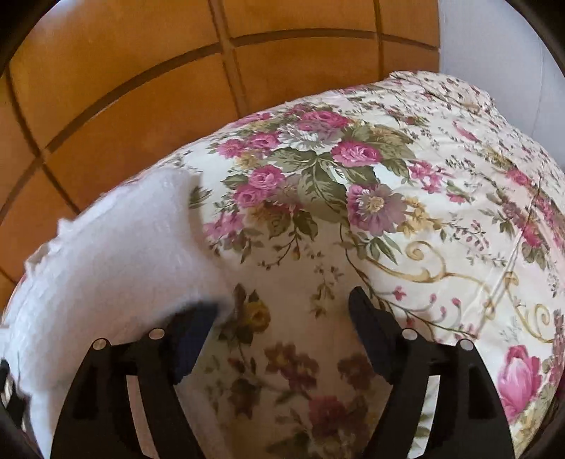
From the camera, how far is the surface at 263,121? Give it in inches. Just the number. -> 10.8
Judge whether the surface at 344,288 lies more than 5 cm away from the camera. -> Yes.
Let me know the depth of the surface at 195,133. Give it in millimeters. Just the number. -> 339
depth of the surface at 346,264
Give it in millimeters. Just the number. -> 132
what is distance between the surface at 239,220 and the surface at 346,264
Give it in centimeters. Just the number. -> 8.6
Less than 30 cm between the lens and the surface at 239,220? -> Yes.
